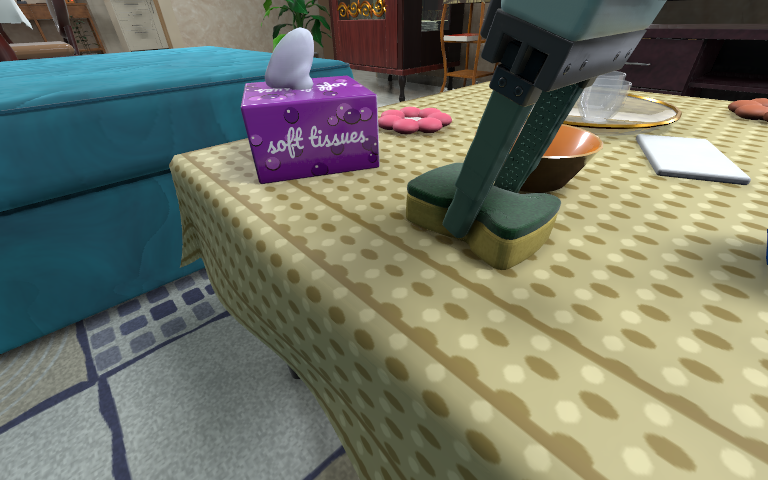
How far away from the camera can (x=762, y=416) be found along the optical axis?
13.5cm

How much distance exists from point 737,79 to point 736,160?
1799mm

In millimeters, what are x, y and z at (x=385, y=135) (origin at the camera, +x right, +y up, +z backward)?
(2, 142, -459)

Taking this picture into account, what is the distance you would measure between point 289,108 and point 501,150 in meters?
0.21

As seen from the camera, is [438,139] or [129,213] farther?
[129,213]

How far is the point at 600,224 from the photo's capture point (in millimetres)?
257

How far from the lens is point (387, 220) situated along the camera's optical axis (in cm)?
27.1

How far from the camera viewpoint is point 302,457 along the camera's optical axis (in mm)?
520

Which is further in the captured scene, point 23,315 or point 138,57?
point 138,57

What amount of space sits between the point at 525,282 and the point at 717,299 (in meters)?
0.10

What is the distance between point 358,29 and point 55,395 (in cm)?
275.5

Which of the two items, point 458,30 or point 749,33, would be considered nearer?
point 749,33

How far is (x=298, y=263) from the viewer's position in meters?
0.23

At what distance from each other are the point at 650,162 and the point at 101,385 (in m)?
0.92

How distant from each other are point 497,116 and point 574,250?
0.383 ft

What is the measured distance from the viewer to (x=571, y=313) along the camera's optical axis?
183 millimetres

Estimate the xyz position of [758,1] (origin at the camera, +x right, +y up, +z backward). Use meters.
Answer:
(1.750, 1.115, -1.583)

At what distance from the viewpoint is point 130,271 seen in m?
0.77

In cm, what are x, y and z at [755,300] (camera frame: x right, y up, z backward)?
(20.6, -3.4, -18.8)

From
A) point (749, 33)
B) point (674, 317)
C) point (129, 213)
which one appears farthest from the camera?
point (749, 33)

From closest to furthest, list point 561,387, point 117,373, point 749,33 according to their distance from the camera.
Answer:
point 561,387 < point 117,373 < point 749,33

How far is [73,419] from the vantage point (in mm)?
580

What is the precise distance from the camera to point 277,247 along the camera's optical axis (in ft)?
0.81
